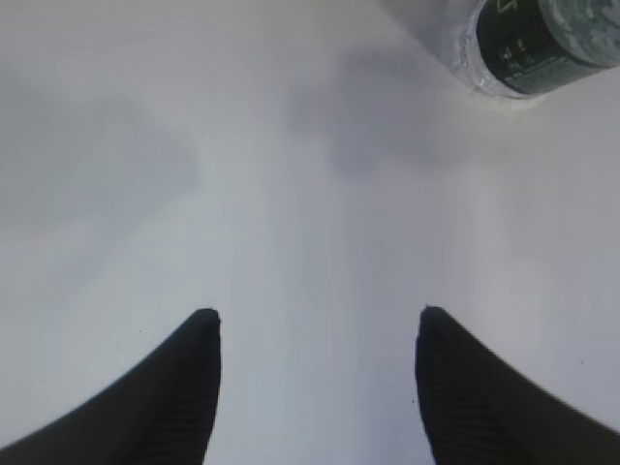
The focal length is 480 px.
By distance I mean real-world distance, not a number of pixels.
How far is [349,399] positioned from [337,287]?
6.4cm

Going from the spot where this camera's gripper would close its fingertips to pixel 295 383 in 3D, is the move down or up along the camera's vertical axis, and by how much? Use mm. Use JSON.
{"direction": "down", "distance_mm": 60}

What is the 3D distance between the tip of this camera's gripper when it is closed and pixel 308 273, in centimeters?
14.1

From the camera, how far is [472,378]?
0.279 feet

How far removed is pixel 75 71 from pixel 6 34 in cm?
3.7

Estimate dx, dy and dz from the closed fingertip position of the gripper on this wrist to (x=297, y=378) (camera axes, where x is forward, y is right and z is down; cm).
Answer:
(14.4, -0.9, 5.8)

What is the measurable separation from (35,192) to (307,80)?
0.496ft

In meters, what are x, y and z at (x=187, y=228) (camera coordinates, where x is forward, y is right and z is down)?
(0.253, -0.065, 0.006)

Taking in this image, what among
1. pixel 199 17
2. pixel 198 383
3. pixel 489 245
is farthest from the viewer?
pixel 489 245

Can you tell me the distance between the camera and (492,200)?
0.885 feet

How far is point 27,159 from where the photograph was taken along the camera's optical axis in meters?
0.243

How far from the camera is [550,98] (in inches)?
10.61

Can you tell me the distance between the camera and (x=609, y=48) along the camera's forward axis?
6.98 inches

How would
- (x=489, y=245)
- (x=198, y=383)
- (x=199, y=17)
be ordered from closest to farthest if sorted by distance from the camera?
(x=198, y=383) → (x=199, y=17) → (x=489, y=245)

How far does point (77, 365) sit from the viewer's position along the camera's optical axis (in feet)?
0.826

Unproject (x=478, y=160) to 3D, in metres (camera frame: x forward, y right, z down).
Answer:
(0.268, 0.094, -0.031)

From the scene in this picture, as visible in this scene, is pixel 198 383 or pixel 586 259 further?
pixel 586 259

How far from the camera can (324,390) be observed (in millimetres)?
266

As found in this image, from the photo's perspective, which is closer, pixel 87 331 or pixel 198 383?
pixel 198 383

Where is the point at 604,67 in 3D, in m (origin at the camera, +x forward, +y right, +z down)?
(0.188, 0.115, -0.058)

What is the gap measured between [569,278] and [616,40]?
0.149 meters

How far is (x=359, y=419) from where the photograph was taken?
10.60 inches

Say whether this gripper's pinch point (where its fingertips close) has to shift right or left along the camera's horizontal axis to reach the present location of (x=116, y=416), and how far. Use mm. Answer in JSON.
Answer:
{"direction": "left", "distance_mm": 32}

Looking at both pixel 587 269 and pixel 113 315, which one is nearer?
pixel 113 315

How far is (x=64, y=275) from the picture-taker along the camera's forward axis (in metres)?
0.248

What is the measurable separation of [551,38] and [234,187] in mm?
159

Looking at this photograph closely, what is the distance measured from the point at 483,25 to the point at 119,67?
7.13 inches
